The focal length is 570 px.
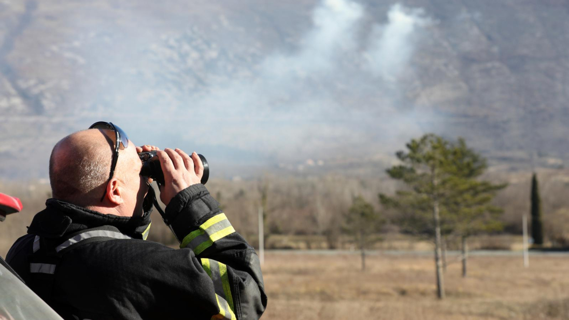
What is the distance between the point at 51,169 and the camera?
2127 millimetres

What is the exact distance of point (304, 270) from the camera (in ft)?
149

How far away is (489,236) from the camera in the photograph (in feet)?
244

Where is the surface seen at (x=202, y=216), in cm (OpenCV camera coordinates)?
(-30, 21, 210)

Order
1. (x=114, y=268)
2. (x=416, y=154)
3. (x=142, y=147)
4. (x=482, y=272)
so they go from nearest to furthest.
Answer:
1. (x=114, y=268)
2. (x=142, y=147)
3. (x=416, y=154)
4. (x=482, y=272)

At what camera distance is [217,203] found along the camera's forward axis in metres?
2.21

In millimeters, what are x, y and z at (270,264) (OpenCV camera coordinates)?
(-1208, 9164, 50344)

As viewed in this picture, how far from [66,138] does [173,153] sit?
40cm

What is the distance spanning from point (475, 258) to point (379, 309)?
107ft

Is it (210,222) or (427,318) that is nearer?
(210,222)

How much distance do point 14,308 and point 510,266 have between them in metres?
53.1

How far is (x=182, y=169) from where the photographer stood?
222cm

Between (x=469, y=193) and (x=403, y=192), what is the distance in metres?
8.98

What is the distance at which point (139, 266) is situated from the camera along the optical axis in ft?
6.33

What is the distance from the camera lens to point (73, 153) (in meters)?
2.09

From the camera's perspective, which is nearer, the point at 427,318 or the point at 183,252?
the point at 183,252

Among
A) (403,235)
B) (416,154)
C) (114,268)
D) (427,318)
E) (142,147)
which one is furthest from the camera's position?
(403,235)

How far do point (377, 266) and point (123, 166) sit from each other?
4873cm

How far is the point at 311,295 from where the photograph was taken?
3278 cm

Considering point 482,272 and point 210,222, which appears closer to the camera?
point 210,222

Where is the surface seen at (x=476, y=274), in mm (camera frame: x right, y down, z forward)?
(15224, 9081, 45375)

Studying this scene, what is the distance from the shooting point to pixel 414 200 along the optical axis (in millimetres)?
35156

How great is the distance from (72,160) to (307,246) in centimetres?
7002
